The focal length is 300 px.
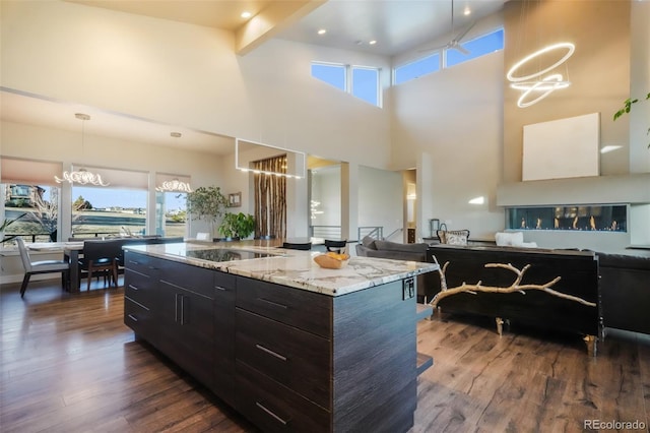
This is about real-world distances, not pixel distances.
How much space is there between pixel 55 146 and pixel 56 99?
335 centimetres

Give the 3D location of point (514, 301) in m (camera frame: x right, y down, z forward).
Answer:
(1.95, 0.87, 3.12)

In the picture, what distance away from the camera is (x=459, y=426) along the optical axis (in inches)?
70.1

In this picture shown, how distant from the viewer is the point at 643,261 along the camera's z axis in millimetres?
2789

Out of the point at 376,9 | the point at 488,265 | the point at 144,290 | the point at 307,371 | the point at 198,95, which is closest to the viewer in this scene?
the point at 307,371

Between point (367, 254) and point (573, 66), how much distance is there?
585 centimetres

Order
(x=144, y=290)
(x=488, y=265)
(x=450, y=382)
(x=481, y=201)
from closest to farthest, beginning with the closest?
(x=450, y=382) → (x=144, y=290) → (x=488, y=265) → (x=481, y=201)

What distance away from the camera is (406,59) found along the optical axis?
853cm

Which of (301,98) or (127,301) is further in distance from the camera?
(301,98)

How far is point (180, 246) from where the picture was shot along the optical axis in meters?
3.22

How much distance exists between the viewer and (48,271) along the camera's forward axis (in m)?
4.82

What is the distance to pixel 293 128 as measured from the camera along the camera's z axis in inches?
249

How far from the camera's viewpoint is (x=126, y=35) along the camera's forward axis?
4.12 meters

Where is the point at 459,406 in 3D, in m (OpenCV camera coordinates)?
(0.88, 1.24, 1.98)

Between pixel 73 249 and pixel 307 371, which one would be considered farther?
pixel 73 249

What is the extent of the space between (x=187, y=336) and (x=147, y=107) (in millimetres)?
3547

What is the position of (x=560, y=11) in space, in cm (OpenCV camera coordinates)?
(480, -418, 619)

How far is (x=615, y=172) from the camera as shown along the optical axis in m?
5.57

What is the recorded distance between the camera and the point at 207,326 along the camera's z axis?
196 centimetres

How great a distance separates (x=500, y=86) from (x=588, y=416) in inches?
284

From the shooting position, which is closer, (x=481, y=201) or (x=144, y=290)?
(x=144, y=290)

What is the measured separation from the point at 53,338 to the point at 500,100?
8.92m

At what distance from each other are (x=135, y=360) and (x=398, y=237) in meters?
8.15
